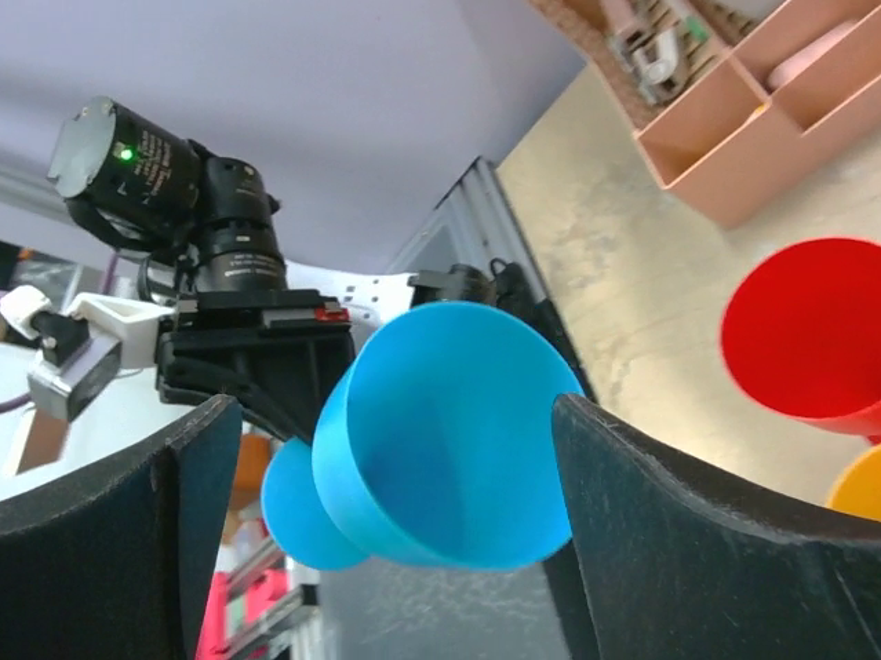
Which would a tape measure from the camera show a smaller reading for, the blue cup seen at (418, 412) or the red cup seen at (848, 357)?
The blue cup
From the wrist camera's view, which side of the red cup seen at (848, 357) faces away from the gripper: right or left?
Right
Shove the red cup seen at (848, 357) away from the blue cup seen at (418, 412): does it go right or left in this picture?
Right
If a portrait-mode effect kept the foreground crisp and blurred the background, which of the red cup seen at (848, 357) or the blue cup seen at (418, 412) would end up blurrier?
The red cup
